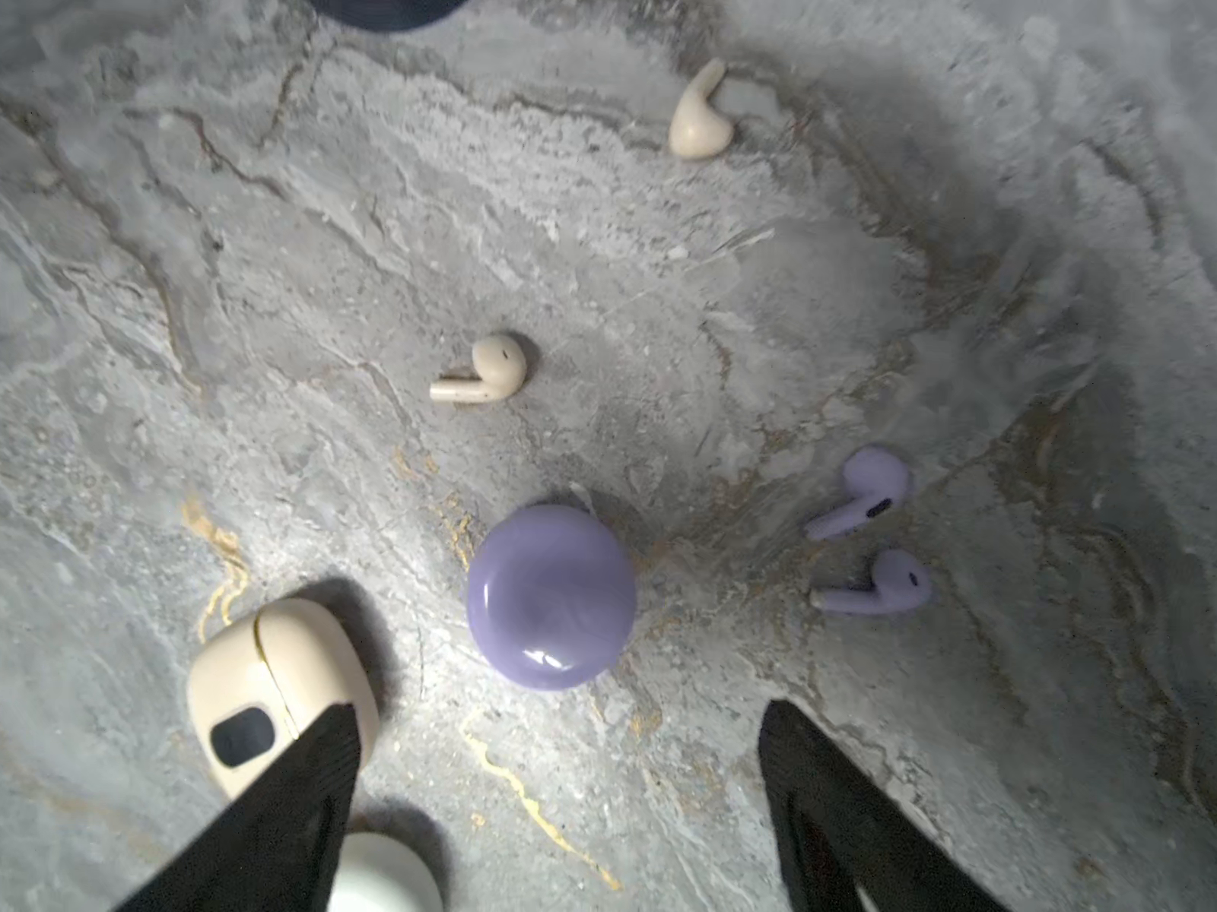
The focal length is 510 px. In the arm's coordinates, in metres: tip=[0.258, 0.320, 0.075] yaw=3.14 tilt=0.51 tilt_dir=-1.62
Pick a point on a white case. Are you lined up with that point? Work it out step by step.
White case: pixel (384, 872)
Where the gripper would land: (562, 645)
Error right in the picture ~ -0.051 m
Error up in the picture ~ -0.062 m
Picture right, in the arm's axes = (cos(yaw), sin(yaw)) = (cos(3.14), sin(3.14)) = (-1.000, 0.002)
Picture up, in the arm's axes = (-sin(yaw), cos(yaw)) = (-0.002, -1.000)
Move = error right * picture right + error up * picture up = -0.051 * (-1.000, 0.002) + (-0.062) * (-0.002, -1.000) = (0.051, 0.062) m
Goal = tip + move = (0.258, 0.320) + (0.051, 0.062) = (0.309, 0.382) m
Length of the move = sqrt(0.051**2 + 0.062**2) = 0.080 m
Lined up (within 0.02 m)? 0.080 >= 0.02, so no
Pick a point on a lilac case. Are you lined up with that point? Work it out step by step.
Lilac case: pixel (551, 596)
Where the gripper would land: (562, 645)
Error right in the picture ~ -0.003 m
Error up in the picture ~ 0.013 m
Picture right, in the arm's axes = (cos(yaw), sin(yaw)) = (cos(3.14), sin(3.14)) = (-1.000, 0.002)
Picture up, in the arm's axes = (-sin(yaw), cos(yaw)) = (-0.002, -1.000)
Move = error right * picture right + error up * picture up = -0.003 * (-1.000, 0.002) + 0.013 * (-0.002, -1.000) = (0.003, -0.013) m
Goal = tip + move = (0.258, 0.320) + (0.003, -0.013) = (0.261, 0.307) m
Length of the move = sqrt(0.003**2 + (-0.013)**2) = 0.013 m
Lined up (within 0.02 m)? 0.013 < 0.02, so yes
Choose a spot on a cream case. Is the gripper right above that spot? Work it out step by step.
Cream case: pixel (265, 679)
Where the gripper would land: (562, 645)
Error right in the picture ~ -0.081 m
Error up in the picture ~ -0.006 m
Picture right, in the arm's axes = (cos(yaw), sin(yaw)) = (cos(3.14), sin(3.14)) = (-1.000, 0.002)
Picture up, in the arm's axes = (-sin(yaw), cos(yaw)) = (-0.002, -1.000)
Move = error right * picture right + error up * picture up = -0.081 * (-1.000, 0.002) + (-0.006) * (-0.002, -1.000) = (0.081, 0.006) m
Goal = tip + move = (0.258, 0.320) + (0.081, 0.006) = (0.339, 0.326) m
Length of the move = sqrt(0.081**2 + 0.006**2) = 0.081 m
Lined up (within 0.02 m)? 0.081 >= 0.02, so no
